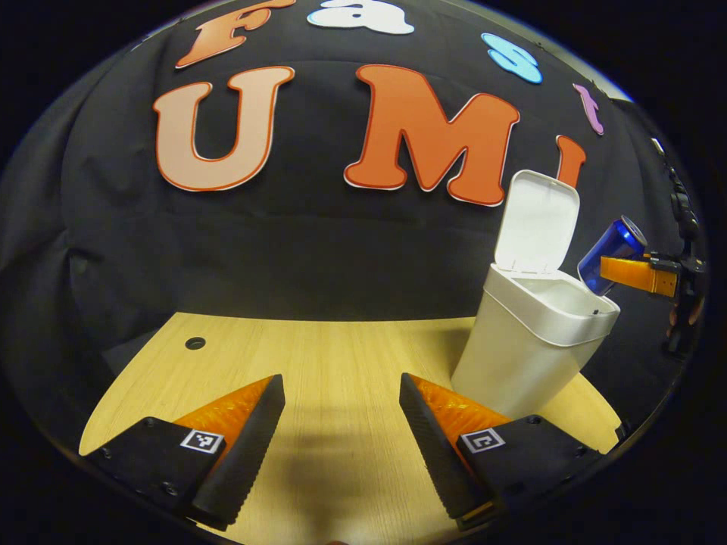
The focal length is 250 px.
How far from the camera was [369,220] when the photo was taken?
17.95 inches

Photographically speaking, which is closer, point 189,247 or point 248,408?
point 248,408

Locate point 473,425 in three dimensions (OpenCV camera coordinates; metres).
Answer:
(0.052, 0.076, 0.080)

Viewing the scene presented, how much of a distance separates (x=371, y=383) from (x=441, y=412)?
35.1 centimetres

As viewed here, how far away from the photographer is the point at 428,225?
48.3 centimetres

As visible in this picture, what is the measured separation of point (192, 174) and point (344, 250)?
354 mm

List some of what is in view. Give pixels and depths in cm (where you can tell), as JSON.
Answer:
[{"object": "can", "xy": [609, 244]}, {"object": "raised lid", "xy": [537, 222], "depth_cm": 36.0}, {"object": "bin", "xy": [523, 356], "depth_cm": 25.1}, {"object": "desktop", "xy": [326, 356], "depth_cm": 47.2}]

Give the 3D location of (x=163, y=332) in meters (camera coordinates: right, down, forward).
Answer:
(-0.490, 0.168, 0.433)

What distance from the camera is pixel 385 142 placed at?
0.38 m

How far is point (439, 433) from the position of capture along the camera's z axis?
0.255ft

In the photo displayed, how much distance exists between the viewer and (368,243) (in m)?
0.48

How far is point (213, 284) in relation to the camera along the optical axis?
0.47m

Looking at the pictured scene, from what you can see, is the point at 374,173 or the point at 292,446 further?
the point at 374,173

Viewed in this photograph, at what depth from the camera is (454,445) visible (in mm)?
67

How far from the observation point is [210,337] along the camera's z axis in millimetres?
463

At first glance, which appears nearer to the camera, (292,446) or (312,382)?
(292,446)

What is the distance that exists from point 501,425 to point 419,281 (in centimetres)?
48.9

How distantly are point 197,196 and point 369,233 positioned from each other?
1.164ft
